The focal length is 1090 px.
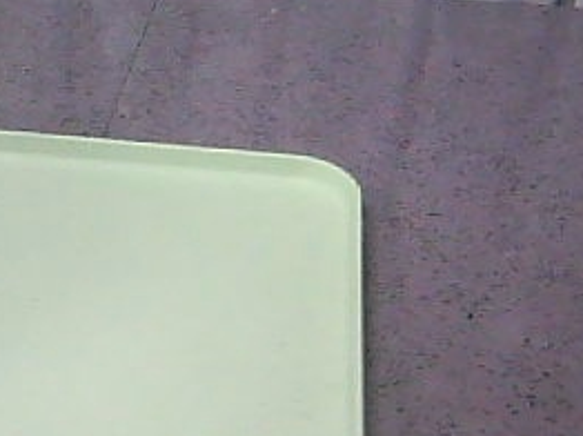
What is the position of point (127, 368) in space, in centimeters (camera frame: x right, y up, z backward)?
(-6.5, -5.9, -43.3)

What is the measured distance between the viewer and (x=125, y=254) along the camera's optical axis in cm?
49.3

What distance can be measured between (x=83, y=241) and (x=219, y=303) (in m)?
0.075

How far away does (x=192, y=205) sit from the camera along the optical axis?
532mm

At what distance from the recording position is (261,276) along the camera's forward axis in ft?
1.604

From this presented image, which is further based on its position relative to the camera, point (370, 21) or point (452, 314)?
point (370, 21)

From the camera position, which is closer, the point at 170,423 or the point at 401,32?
the point at 170,423

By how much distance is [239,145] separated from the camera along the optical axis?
588 mm

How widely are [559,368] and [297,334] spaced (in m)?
0.108

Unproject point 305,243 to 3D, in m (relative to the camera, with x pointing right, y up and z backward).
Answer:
(0.007, -0.012, -0.512)

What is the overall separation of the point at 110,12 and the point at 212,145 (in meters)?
0.187

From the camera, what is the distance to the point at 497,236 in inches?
20.88

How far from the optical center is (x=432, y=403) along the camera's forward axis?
0.433m

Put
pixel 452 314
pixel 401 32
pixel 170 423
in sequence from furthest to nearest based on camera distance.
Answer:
pixel 401 32, pixel 452 314, pixel 170 423

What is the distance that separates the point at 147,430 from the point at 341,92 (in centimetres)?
29.5

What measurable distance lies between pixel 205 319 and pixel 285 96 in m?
0.213

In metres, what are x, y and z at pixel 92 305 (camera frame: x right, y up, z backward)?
(-0.084, -0.037, -0.462)

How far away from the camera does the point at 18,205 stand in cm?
52.0

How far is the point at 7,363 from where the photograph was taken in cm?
43.0

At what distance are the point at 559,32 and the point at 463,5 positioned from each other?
6.9cm

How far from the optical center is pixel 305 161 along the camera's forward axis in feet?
1.818

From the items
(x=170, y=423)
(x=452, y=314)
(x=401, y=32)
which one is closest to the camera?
(x=170, y=423)
